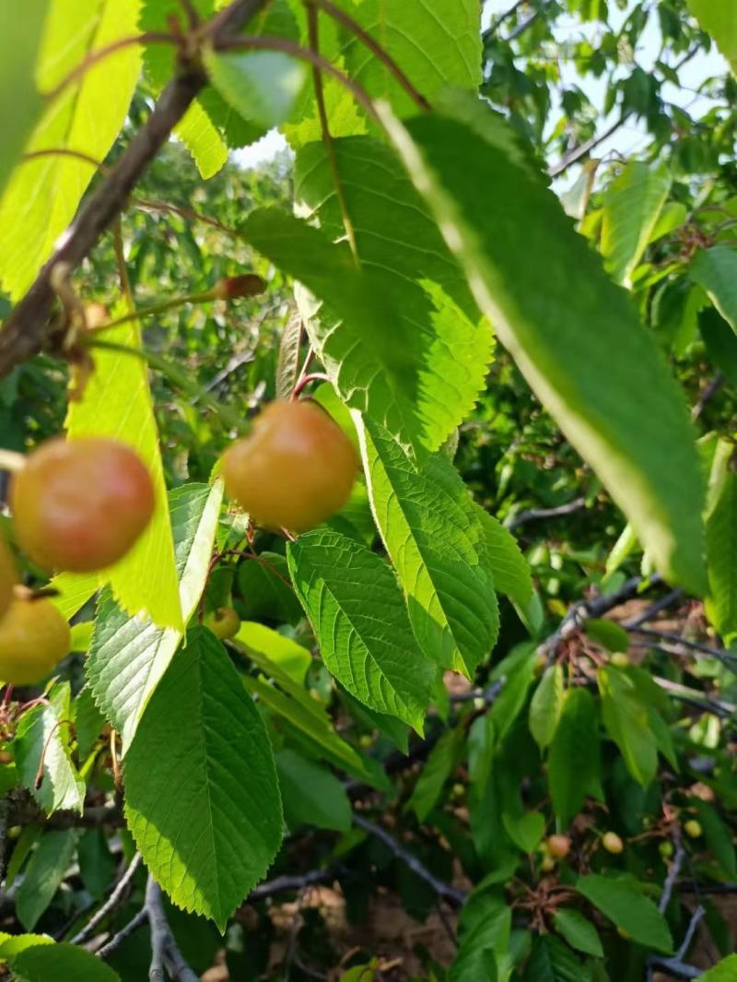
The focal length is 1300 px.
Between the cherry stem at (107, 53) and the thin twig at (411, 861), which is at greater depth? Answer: thin twig
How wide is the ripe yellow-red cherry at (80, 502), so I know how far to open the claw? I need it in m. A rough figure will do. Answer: 0.02
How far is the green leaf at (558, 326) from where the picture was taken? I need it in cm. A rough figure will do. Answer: 18
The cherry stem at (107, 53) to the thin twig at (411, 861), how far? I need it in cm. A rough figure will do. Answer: 61
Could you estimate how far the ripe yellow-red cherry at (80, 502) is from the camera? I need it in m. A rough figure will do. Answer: 0.20
